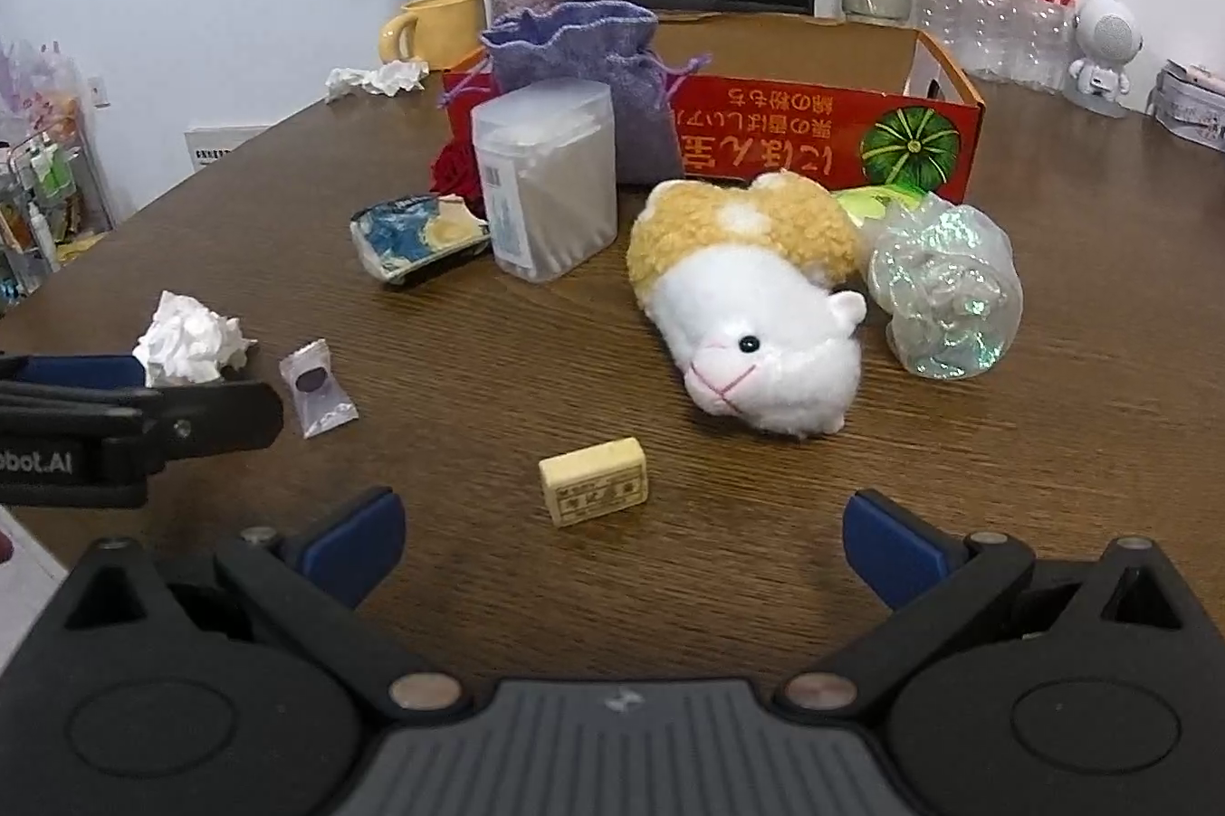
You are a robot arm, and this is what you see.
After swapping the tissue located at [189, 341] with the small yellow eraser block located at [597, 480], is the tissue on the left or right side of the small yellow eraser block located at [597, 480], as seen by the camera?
Right
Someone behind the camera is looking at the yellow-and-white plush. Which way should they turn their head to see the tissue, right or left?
Left
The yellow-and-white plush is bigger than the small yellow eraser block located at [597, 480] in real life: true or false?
True
